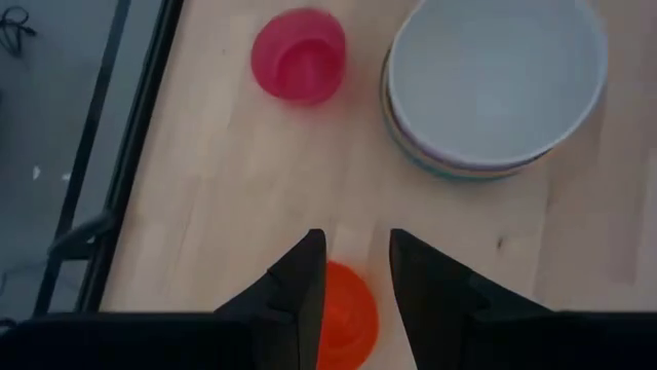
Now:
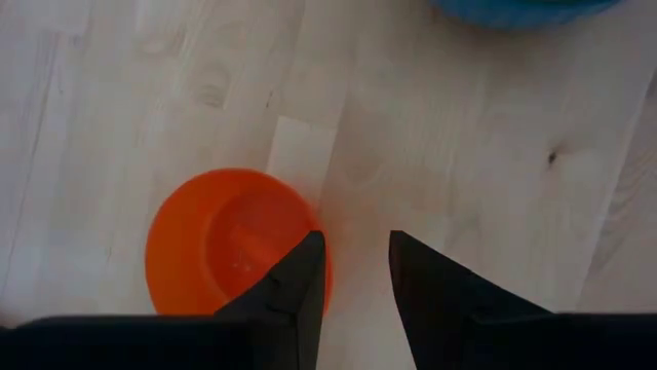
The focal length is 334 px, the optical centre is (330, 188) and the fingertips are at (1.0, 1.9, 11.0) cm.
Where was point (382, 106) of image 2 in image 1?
[396, 219]
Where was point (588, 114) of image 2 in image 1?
[515, 219]
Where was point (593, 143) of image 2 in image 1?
[521, 235]
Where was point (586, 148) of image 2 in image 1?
[517, 238]
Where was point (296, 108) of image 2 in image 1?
[346, 219]
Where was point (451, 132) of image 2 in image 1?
[437, 231]
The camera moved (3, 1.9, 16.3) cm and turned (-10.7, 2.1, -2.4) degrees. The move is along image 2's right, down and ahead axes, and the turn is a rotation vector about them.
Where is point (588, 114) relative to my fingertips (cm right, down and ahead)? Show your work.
Match in image 1: (515, 219)
Lens distortion: small
With the camera's turn undone = (515, 219) rotated by (10.7, -2.1, 2.4) degrees = (499, 164)
Disparity in x = 499 − 588 = -89 px
Pixels from centre = 499 − 330 = 169 px
Depth = (focal length × move right − pixels from centre × move ahead) ÷ disparity = (334 × 3 − 169 × 16.3) ÷ (-89) = (1002 − 2754.7) ÷ (-89) = -1752.7 ÷ (-89) = 19.7 cm
Right of the camera ≈ 15.5 cm
Down from the camera ≈ -4.4 cm
Offset = (right, down, depth) − fingertips = (15.5, -4.4, 19.7) − (1.0, 1.9, 11.0) = (14.5, -6.3, 8.7) cm
If I closed now, would that point be between the fingertips? no
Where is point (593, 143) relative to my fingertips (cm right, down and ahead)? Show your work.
Match in image 1: (521, 235)
Lens distortion: small
With the camera's turn undone = (521, 235) rotated by (10.7, -2.1, 2.4) degrees = (502, 179)
Disparity in x = 502 − 593 = -91 px
Pixels from centre = 502 − 330 = 172 px
Depth = (focal length × move right − pixels from centre × move ahead) ÷ disparity = (334 × 3 − 172 × 16.3) ÷ (-91) = (1002 − 2803.6) ÷ (-91) = -1801.6 ÷ (-91) = 19.8 cm
Right of the camera ≈ 15.8 cm
Down from the camera ≈ -2.7 cm
Offset = (right, down, depth) − fingertips = (15.8, -2.7, 19.8) − (1.0, 1.9, 11.0) = (14.8, -4.6, 8.8) cm
If I closed now, would that point be between the fingertips? no
